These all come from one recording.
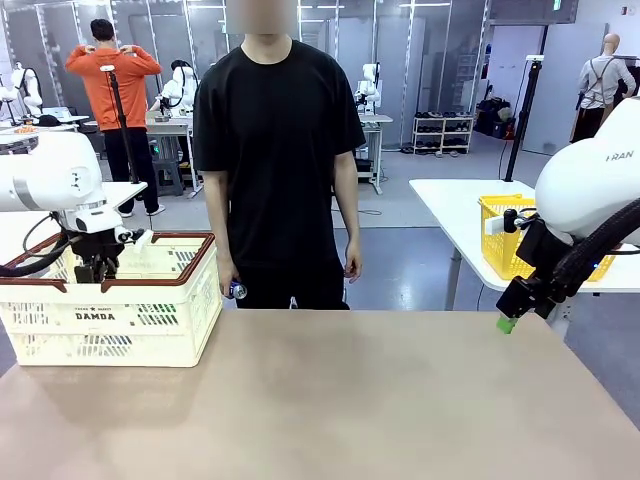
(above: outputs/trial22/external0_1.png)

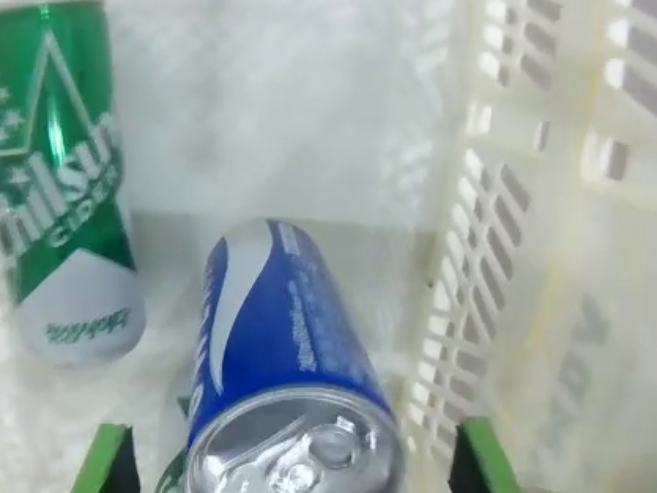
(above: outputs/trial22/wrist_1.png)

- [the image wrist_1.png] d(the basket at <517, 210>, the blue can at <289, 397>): 0.106 metres
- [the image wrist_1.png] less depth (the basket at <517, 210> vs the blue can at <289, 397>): the blue can
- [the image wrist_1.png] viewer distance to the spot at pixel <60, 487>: 0.263 metres
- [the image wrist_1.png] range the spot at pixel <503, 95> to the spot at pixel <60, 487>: 0.283 metres
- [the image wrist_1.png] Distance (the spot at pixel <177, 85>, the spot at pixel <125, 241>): 0.065 metres
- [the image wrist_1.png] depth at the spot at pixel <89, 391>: 0.248 metres
